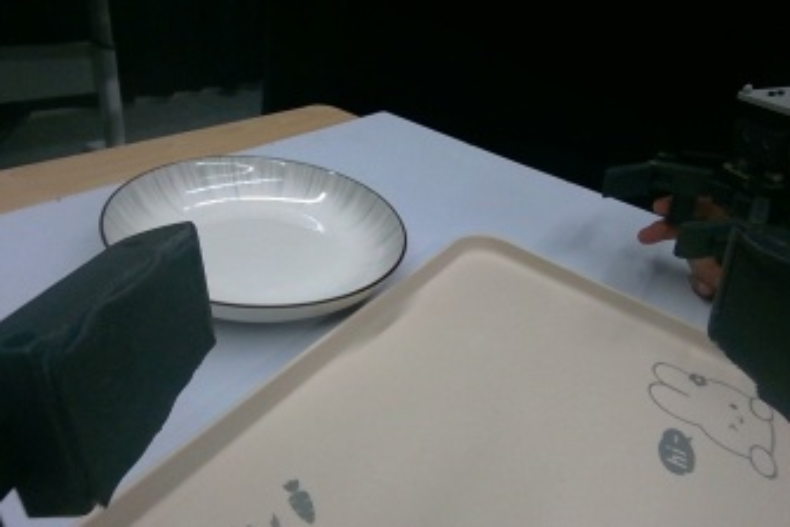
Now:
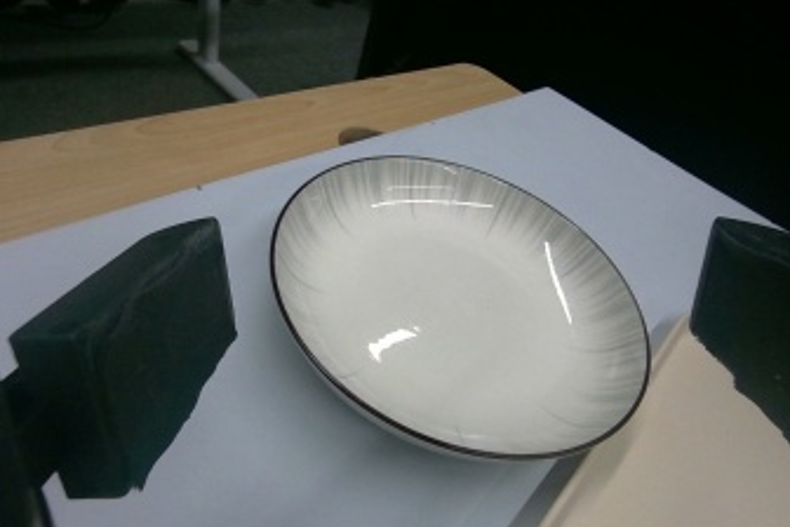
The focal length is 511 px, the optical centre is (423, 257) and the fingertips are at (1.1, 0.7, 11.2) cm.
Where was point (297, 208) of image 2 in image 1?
[128, 192]
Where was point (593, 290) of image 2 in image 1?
[377, 227]
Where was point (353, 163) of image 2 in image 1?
[179, 163]
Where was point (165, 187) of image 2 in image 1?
[28, 202]
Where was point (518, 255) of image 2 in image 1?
[328, 214]
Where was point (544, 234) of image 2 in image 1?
[342, 196]
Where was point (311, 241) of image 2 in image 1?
[141, 213]
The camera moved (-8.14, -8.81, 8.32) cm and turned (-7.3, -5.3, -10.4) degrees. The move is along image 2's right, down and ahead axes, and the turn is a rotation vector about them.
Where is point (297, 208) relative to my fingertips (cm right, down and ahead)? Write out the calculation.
In image 1: (128, 192)
Lens distortion: small
Corrected for the turn = (128, 192) rotated by (7.3, 5.3, 10.4) degrees = (202, 82)
Shift in y = 82 - 208 = -126 px
Pixels from centre = 82 - 257 = -175 px
Depth = (focal length · move down - pixels from centre · move ahead) / shift = (511 · (-8.81) - (-175) · 8.32) / (-126) = (-4501.91 - (-1456)) / (-126) = -3045.91 / (-126) = 24.2 cm
Right of the camera = (x - centre x) · depth / focal length = (297 - 423) · 24.2 / 511 = -6.0 cm
Down from the camera = (y - centre y) · depth / focal length = (208 - 257) · 24.2 / 511 = -2.3 cm
Offset = (right, down, depth) - fingertips = (-6.0, -2.3, 24.2) - (1.1, 0.7, 11.2) = (-7.1, -3.0, 13.0) cm
Between the fingers? no
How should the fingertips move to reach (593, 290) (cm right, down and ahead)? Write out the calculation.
In image 1: (377, 227)
Lens distortion: small
Corrected for the turn = (377, 227) rotated by (7.3, 5.3, 10.4) degrees = (436, 158)
Shift in x = 436 - 593 = -157 px
Pixels from centre = 436 - 423 = 13 px
Depth = (focal length · move right - pixels from centre · move ahead) / shift = (511 · (-8.14) - 13 · 8.32) / (-157) = (-4159.54 - 108.16) / (-157) = -4267.7 / (-157) = 27.2 cm
Right of the camera = (x - centre x) · depth / focal length = (593 - 423) · 27.2 / 511 = 9.0 cm
Down from the camera = (y - centre y) · depth / focal length = (290 - 257) · 27.2 / 511 = 1.8 cm
Offset = (right, down, depth) - fingertips = (9.0, 1.8, 27.2) - (1.1, 0.7, 11.2) = (7.9, 1.1, 16.0) cm
Between the fingers? no
